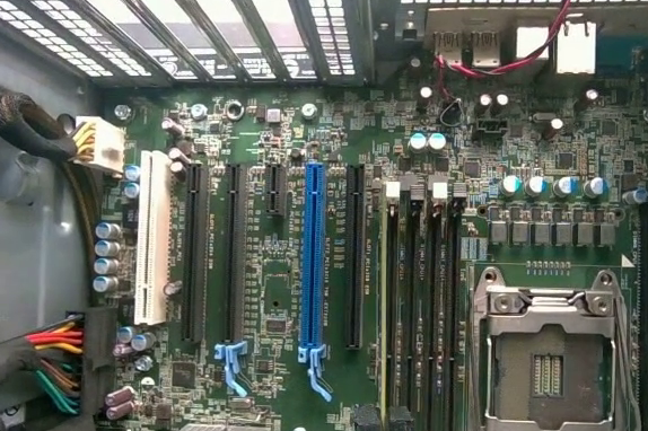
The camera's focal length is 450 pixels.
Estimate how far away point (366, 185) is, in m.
0.227
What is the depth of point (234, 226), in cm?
22.4
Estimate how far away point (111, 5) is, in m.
0.164
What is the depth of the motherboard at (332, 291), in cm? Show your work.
Actual size ≈ 27.4 cm
Edges: (103, 295), (639, 286)
Apparent size = √((639 - 103)² + (295 - 286)²) = 536 px
Distance from the camera = focal length · actual size / apparent size = 450 · 27.4 / 536 = 23.0 cm
